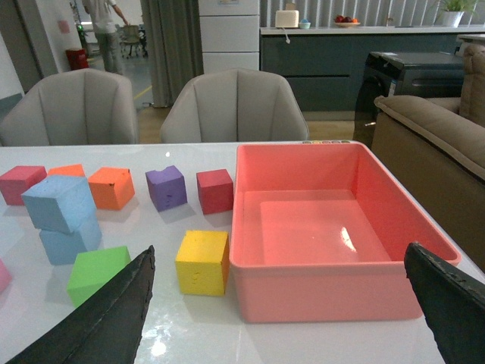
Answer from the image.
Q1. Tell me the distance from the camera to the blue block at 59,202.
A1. 397 millimeters

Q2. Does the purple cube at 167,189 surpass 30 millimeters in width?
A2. yes

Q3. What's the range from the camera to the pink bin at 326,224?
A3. 534 millimeters

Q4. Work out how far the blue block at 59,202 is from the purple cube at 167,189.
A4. 195 millimeters

